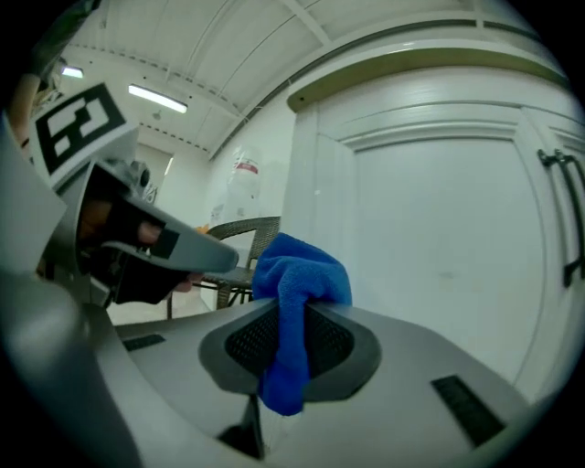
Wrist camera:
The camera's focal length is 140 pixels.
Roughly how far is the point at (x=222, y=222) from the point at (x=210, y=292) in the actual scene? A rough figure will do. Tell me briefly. The straight-line distance between the point at (x=222, y=222) and the point at (x=210, y=292) is 19 inches.
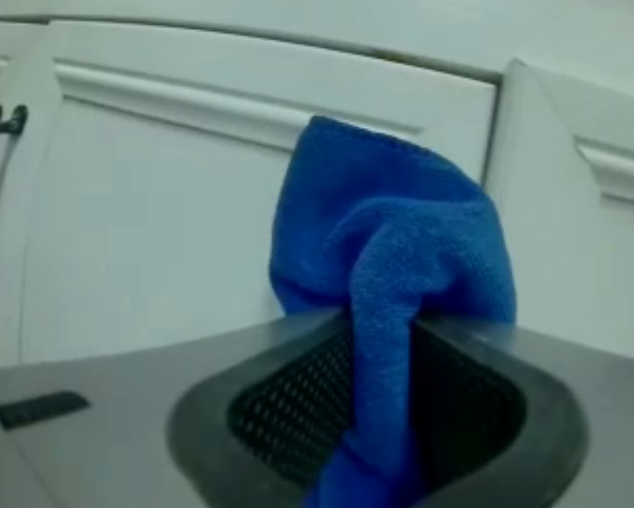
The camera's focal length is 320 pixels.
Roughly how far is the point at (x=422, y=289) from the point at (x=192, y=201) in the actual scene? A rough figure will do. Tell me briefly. The straight-line distance between the point at (x=422, y=289) and the point at (x=192, y=201) is 4 inches.
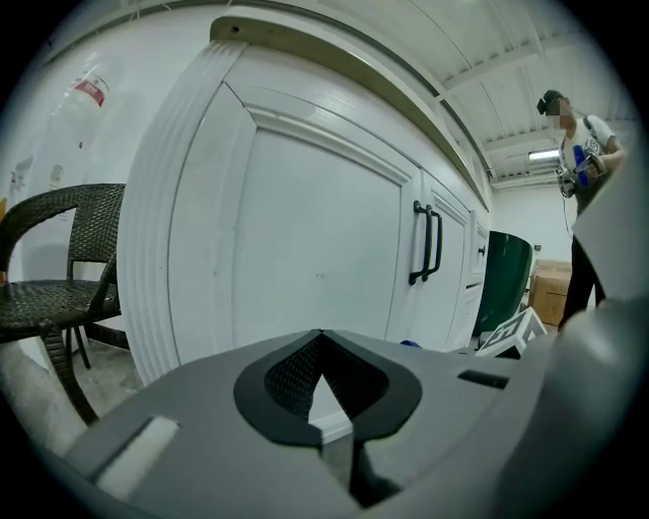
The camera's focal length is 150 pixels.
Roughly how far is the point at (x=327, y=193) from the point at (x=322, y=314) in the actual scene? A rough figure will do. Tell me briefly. The straight-line distance between the point at (x=327, y=193) and the point at (x=322, y=314) is 5 inches.
